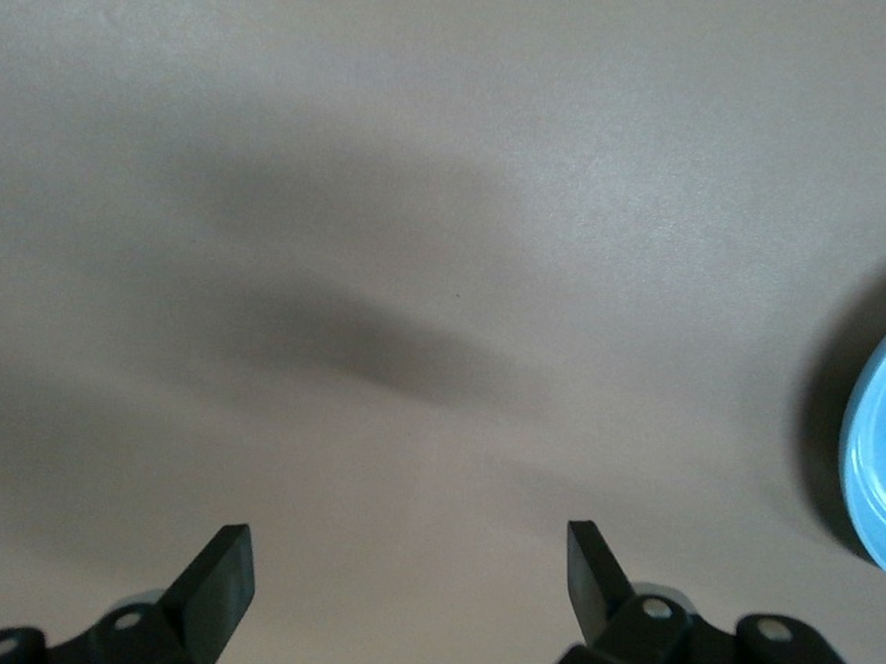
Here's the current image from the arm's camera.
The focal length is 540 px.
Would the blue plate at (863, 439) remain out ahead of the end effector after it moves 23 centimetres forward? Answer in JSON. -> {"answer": false}
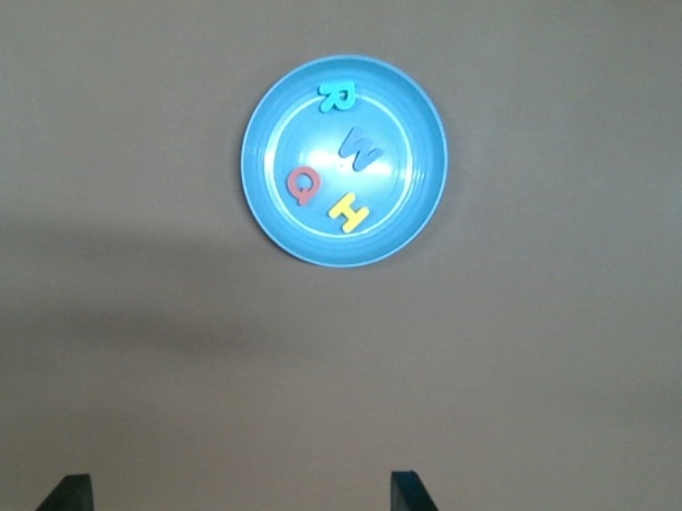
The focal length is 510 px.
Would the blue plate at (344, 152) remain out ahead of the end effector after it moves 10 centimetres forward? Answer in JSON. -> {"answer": true}
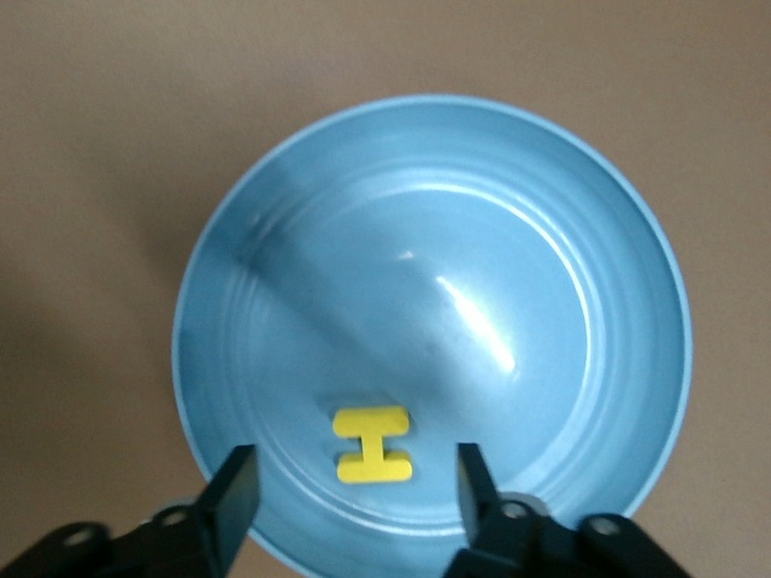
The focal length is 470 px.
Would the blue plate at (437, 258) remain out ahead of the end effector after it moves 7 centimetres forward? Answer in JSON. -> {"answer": false}
